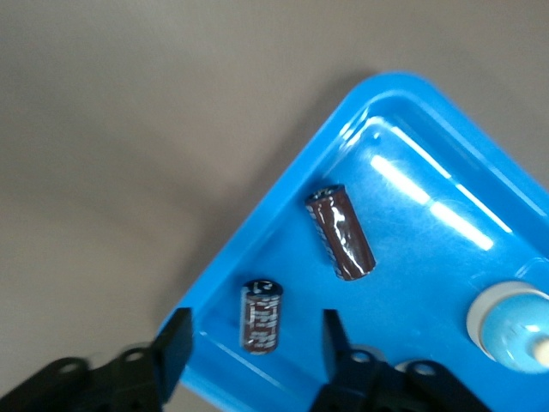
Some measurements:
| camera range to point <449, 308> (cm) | 25.9 |
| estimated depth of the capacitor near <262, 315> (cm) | 23.0 |
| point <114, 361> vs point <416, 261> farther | point <416, 261> |
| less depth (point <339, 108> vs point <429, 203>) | point <339, 108> |
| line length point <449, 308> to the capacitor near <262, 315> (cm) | 14.8 |
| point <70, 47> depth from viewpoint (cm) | 21.7 |
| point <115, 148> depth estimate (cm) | 23.3 |
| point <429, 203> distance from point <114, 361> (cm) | 21.5 |
